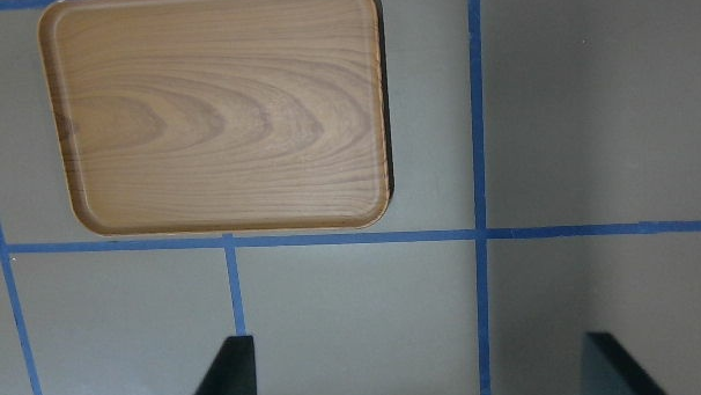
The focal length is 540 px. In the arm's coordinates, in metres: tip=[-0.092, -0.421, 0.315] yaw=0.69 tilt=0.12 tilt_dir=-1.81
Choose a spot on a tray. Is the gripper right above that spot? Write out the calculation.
Tray: at (220, 109)
Where the gripper would land: (425, 151)
Error right in the image ≈ -0.185 m
Error up in the image ≈ 0.040 m
Image right, in the arm's axes = (cos(yaw), sin(yaw)) = (cos(0.69), sin(0.69)) = (0.771, 0.637)
Image up, in the arm's axes = (-sin(yaw), cos(yaw)) = (-0.637, 0.771)
Move = error right * image right + error up * image up = -0.185 * (0.771, 0.637) + 0.040 * (-0.637, 0.771) = (-0.168, -0.087) m
New position = tip + move = (-0.092, -0.421) + (-0.168, -0.087) = (-0.260, -0.508) m
Distance to move = sqrt((-0.168)^2 + (-0.087)^2) = 0.189 m
Lined up (within 0.02 m)? 0.189 >= 0.02, so no
